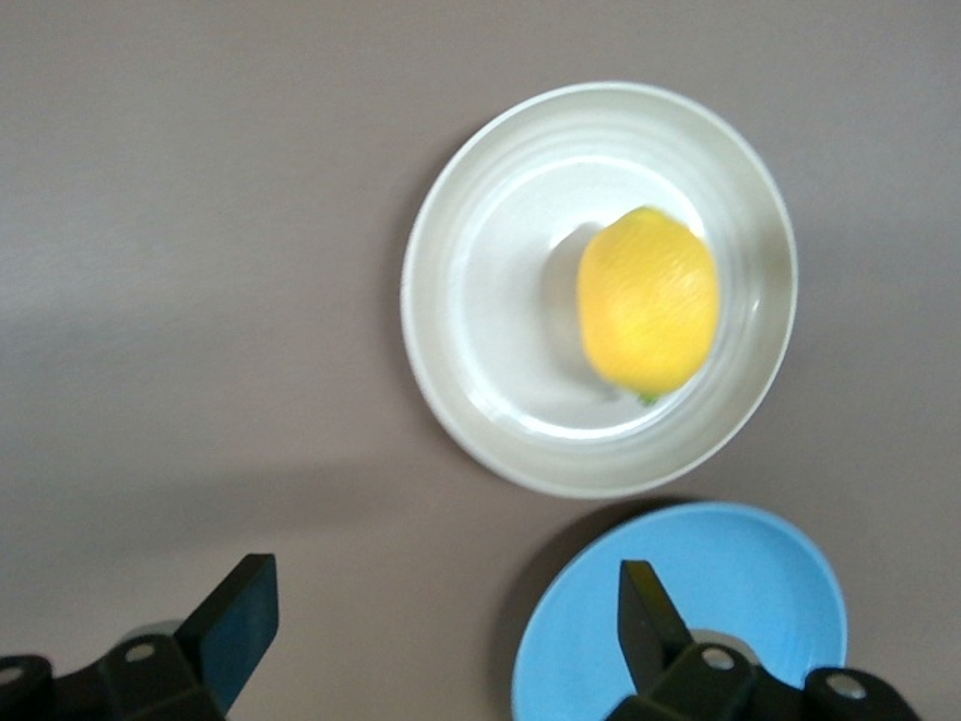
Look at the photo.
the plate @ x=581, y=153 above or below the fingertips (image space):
above
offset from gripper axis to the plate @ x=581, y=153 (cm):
5.7 right and 15.6 up
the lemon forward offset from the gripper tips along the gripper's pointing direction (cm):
8.2
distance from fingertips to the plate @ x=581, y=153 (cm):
21.4
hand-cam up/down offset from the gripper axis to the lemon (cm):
8.5 up
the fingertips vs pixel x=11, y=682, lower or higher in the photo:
higher
